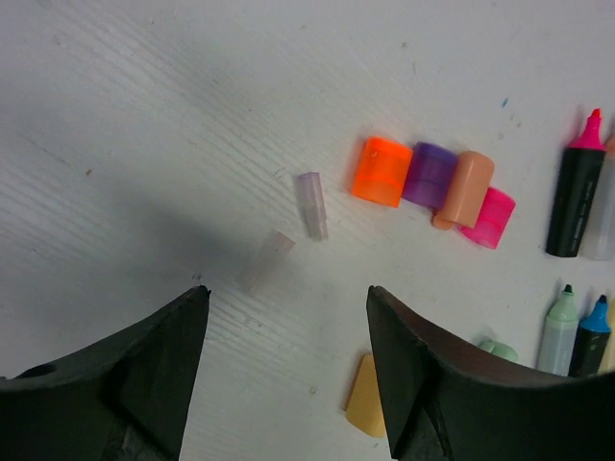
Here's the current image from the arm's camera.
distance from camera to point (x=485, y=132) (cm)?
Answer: 22.0 centimetres.
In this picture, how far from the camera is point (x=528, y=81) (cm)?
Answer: 22.6 centimetres.
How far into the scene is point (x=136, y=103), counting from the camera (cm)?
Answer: 14.9 centimetres.
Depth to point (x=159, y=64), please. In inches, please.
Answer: 5.9 inches.
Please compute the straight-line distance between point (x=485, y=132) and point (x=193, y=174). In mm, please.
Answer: 168 millimetres.
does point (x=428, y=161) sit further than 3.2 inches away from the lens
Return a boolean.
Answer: True
